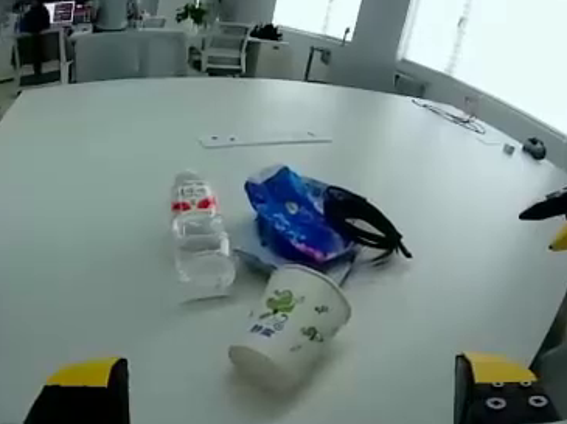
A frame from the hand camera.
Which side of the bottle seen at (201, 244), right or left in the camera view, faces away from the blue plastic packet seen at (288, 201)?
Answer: Left.
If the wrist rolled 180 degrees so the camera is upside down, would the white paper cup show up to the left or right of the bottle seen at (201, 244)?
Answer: Left.
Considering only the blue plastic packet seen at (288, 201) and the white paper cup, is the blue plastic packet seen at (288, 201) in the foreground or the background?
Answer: The background.
